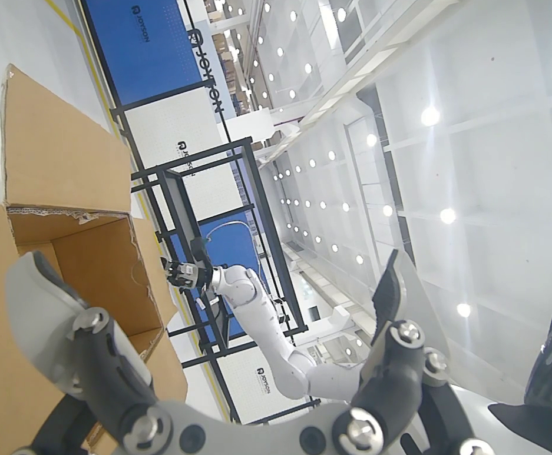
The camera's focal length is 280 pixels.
Would you say the surface at x=466, y=191 or the surface at x=525, y=60 is farther from the camera? the surface at x=466, y=191
At what distance from the camera does the surface at x=495, y=123 appear, in cm? Round it. Spell it out. four hundred twenty-four centimetres
What's the depth to the surface at x=412, y=123, in cm? Round it. Spell it out. five hundred nine centimetres
Find the distance between the surface at x=368, y=193 and the camera. Measure in cm. Round it. Spell it out. six hundred eight centimetres
camera to the surface at x=330, y=239 distance pls
Measure in cm. Round it. Spell it out. seven hundred twenty-two centimetres
I'd like the distance from the camera to the surface at x=464, y=253. Measure in cm. Round it. Spell it out. four hundred eighty-nine centimetres
Distance from the surface at x=466, y=191 to the surface at x=495, y=123, in cm? Round it. Spell it out. one hundred four centimetres
